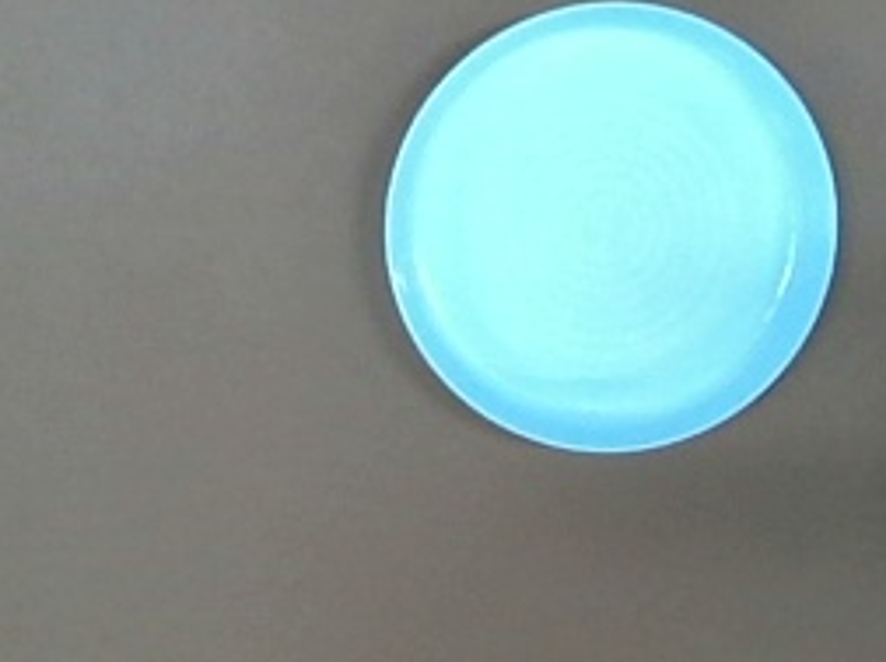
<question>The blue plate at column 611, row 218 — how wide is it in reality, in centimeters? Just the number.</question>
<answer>18.5</answer>
